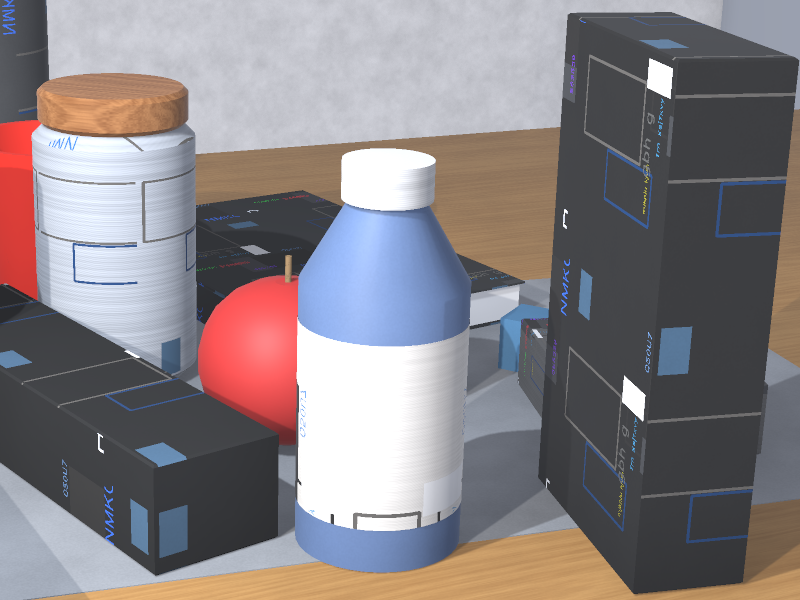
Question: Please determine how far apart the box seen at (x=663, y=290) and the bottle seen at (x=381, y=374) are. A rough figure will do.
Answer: 0.09 m

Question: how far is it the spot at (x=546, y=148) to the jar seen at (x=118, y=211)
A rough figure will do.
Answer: 0.54 m

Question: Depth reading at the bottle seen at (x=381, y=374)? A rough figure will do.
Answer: 0.52 m

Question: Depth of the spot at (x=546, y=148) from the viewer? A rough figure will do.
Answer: 1.15 m

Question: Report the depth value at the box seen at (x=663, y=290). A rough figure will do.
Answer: 0.50 m

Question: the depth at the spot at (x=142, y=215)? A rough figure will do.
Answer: 0.66 m

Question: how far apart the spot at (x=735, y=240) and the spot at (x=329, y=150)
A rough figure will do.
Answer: 0.64 m

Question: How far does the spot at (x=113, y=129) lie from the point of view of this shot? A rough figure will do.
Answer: 0.65 m

